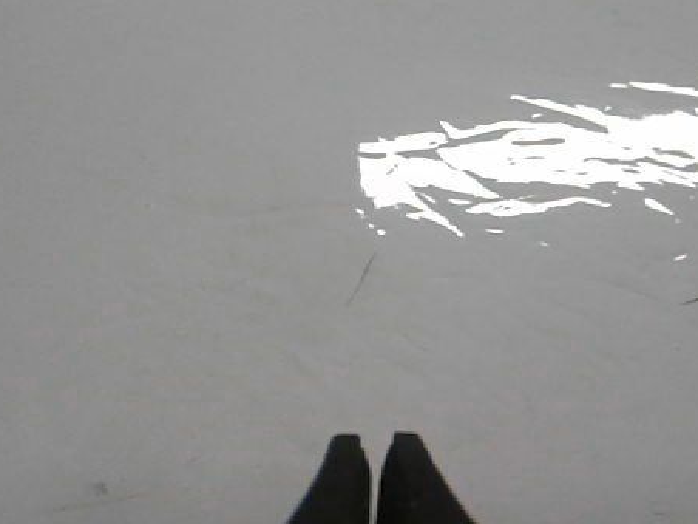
Q: Find the distance between the spot at pixel (502, 415) and the camera. Use cm. Answer in a sentence.
A: The camera's distance to the spot at pixel (502, 415) comes out to 20.0 cm.
Q: Estimate the real-world distance between the spot at pixel (502, 415) and the spot at pixel (411, 479). Use cm. Answer in a sentence.
A: The segment joining the spot at pixel (502, 415) and the spot at pixel (411, 479) has a length of 10.9 cm.
Q: Estimate how far from the lens the spot at pixel (411, 479) is. Use cm. Answer in a sentence.
A: The picture puts the spot at pixel (411, 479) at a depth of 9.6 cm.
Q: If you measured from the camera, how much farther would the spot at pixel (380, 95) be than the spot at pixel (508, 422) in cm? Answer in a sentence.
A: Seen from the camera, the spot at pixel (380, 95) lies further off than the spot at pixel (508, 422) by about 3.8 cm.
